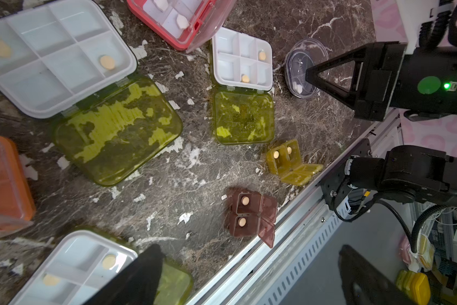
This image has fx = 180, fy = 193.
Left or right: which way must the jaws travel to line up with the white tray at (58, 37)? Left.
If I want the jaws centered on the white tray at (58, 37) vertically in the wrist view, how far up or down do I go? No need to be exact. 98 mm up.
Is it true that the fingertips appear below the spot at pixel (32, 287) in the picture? No.
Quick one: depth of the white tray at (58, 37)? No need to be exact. Around 147 mm.
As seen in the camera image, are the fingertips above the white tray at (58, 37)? No.
